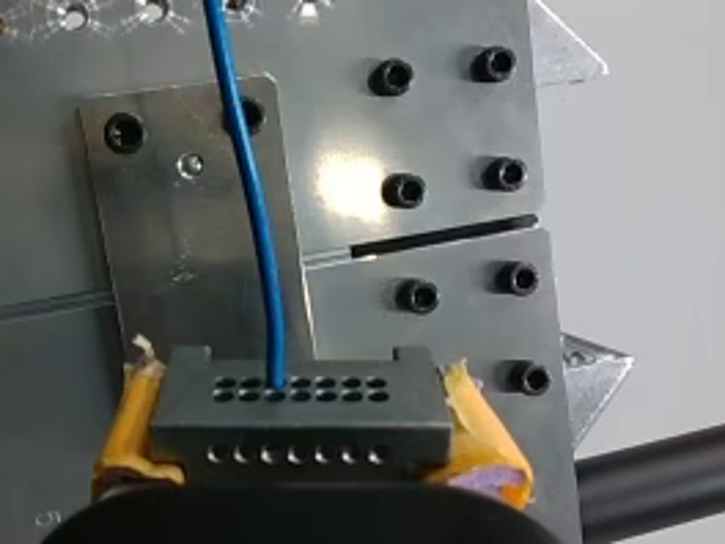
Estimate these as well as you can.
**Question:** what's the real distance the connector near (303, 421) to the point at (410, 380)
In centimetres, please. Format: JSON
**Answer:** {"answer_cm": 1.9}

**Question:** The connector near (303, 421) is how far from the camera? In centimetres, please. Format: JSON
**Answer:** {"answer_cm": 11.2}

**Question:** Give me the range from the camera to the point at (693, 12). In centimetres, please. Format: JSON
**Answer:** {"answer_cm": 27.5}

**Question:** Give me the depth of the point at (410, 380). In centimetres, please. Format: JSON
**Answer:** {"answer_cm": 12.3}

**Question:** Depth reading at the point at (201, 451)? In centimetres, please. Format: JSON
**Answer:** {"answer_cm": 11.2}

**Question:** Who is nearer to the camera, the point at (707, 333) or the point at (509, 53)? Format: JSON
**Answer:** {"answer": "point at (509, 53)"}

